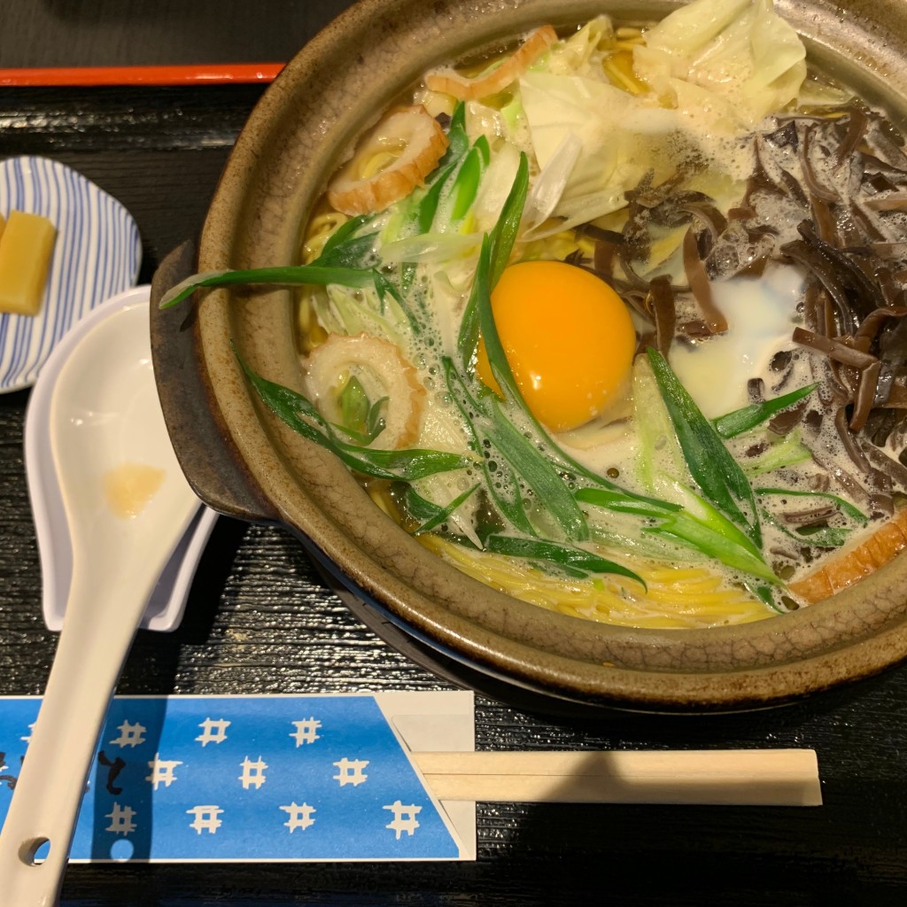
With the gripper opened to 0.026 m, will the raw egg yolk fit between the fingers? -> No
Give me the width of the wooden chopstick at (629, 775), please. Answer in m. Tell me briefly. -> Around 0.012 m across.
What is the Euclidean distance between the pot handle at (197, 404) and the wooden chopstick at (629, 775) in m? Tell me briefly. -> Somewhere around 0.137 m.
